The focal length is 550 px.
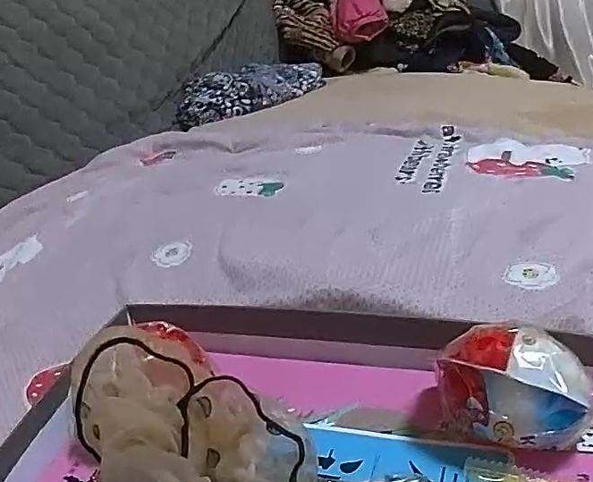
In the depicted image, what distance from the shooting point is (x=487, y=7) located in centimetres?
207.1

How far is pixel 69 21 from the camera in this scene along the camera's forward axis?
89.7cm

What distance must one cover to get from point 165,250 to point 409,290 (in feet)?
0.701

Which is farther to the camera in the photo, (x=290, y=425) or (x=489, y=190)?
(x=489, y=190)

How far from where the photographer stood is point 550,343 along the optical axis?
201mm

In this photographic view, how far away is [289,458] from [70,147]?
841 millimetres

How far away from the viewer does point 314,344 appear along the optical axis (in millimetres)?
288

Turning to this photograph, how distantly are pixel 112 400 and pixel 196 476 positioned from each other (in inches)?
1.63

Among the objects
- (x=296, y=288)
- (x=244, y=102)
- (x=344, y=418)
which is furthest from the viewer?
(x=244, y=102)

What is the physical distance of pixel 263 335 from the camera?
0.298m

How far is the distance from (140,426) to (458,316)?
0.634 feet

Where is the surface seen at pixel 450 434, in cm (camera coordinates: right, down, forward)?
(6.8, 8.5, 22.5)

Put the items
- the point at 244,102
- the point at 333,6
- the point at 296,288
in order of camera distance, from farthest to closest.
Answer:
the point at 333,6, the point at 244,102, the point at 296,288

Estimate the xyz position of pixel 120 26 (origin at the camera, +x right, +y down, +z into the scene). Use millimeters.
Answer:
(-362, -449, 1014)

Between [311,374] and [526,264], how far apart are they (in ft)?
0.550

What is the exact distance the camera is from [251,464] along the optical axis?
188 millimetres

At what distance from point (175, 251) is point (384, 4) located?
144.1 centimetres

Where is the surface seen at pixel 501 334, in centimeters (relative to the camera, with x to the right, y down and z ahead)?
(8.2, 3.6, 20.7)

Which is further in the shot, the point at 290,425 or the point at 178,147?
the point at 178,147

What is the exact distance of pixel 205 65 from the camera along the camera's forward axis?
1252 mm

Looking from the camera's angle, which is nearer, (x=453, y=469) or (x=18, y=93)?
(x=453, y=469)

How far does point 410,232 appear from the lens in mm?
409

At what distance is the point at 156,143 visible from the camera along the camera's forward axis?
81.2 cm
